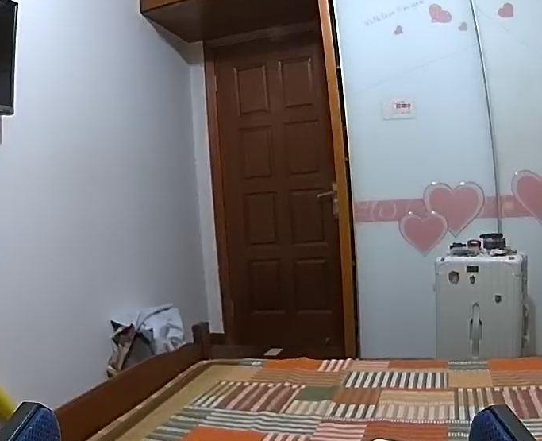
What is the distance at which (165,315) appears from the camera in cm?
222.9

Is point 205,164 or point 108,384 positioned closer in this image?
point 108,384

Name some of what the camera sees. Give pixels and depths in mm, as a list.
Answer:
- quilt [436, 408]: 1056 mm

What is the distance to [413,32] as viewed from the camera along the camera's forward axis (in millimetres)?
2204

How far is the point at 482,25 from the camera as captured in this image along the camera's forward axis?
2.086 m

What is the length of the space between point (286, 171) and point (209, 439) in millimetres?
2197

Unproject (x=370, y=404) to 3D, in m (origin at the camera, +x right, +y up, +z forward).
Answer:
(0.248, -0.445, 1.127)

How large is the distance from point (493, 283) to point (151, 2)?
2.283 meters

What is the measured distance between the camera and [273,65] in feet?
10.028

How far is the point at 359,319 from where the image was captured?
2.329 m

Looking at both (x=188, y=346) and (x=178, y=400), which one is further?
(x=188, y=346)

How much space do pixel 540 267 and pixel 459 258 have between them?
55.5 centimetres

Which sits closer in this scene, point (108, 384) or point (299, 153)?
point (108, 384)

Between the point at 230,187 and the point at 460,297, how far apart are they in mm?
1761

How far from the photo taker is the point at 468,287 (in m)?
1.796

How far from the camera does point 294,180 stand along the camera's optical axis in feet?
9.940

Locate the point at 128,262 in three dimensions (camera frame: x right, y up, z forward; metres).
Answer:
(-0.704, -0.200, 2.350)

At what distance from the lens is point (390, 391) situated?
1.196m
